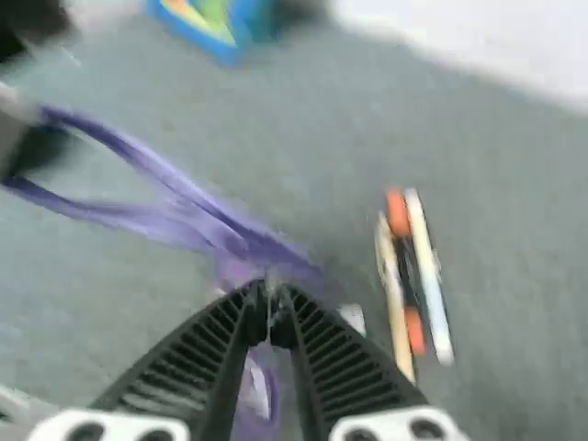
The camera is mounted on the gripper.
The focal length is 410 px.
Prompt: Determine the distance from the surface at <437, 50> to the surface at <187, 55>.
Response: 313 millimetres

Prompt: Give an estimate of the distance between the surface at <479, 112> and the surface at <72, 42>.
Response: 555 millimetres

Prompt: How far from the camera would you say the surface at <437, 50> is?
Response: 484 millimetres

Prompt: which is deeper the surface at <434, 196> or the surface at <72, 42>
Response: The surface at <72, 42>

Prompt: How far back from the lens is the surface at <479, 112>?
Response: 432 millimetres

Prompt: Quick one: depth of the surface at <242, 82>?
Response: 500 millimetres

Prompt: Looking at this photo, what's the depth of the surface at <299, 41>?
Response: 538 millimetres

